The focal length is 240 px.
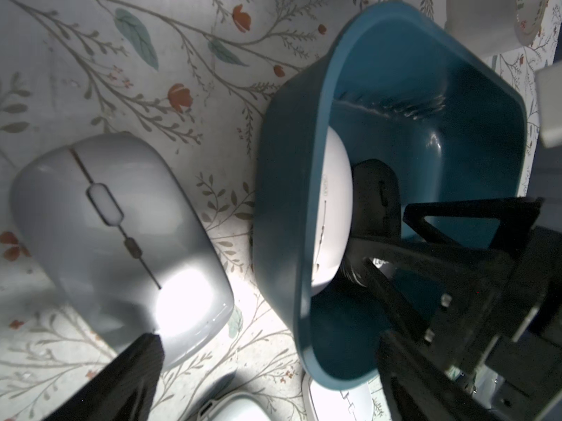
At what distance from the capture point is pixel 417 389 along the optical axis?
0.074 m

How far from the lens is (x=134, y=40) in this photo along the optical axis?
9.8cm

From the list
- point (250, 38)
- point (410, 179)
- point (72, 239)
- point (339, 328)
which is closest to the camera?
point (72, 239)

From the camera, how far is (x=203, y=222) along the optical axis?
13.0 cm

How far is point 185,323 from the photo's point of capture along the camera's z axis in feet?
0.362

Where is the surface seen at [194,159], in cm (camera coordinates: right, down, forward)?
(-4.6, -2.5, 12.1)

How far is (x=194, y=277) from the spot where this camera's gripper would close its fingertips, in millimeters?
42

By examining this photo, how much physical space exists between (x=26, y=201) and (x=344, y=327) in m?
0.169

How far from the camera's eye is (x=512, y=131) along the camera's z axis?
8.32 inches

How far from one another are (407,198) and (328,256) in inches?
5.38

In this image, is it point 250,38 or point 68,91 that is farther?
point 250,38

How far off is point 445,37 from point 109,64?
6.00 inches

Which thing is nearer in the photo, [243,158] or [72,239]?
[72,239]

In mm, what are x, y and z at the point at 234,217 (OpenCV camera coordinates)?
(-28, 4, 140)

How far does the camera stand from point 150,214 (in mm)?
94

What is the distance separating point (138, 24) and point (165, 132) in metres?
0.043

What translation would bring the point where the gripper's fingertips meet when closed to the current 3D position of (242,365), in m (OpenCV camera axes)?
(-0.020, 0.049, 0.065)

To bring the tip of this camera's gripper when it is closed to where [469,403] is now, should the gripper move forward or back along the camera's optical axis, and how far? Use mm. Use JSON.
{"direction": "back", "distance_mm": 31}

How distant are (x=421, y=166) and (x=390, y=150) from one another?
5.6 cm

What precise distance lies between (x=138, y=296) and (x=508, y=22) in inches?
13.33

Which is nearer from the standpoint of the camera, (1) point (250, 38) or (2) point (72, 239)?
(2) point (72, 239)

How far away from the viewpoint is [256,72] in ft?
0.437

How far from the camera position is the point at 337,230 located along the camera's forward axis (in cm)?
14.3

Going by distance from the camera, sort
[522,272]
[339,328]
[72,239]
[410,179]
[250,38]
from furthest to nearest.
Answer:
[410,179], [339,328], [250,38], [522,272], [72,239]

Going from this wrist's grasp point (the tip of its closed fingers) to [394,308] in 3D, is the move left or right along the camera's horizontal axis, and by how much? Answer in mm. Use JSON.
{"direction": "right", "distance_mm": 71}

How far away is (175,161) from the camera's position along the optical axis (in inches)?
4.57

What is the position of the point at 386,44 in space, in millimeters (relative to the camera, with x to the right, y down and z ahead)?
(48, -71, 112)
